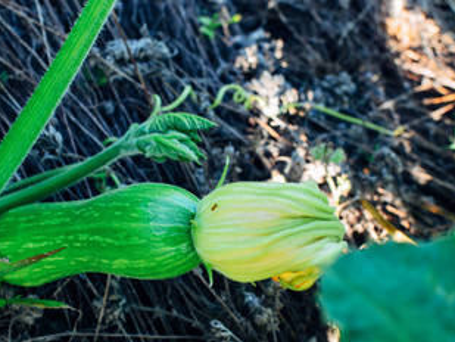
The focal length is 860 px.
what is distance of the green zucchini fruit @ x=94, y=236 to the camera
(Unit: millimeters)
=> roughly 437 mm
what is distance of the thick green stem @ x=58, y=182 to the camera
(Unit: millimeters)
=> roughly 454 mm
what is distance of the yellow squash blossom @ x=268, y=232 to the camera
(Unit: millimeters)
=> roughly 396 mm
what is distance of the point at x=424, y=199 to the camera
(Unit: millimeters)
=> roughly 640 mm
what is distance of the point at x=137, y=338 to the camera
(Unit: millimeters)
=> roughly 499 mm
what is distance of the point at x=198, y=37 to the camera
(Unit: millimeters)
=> roughly 650 mm
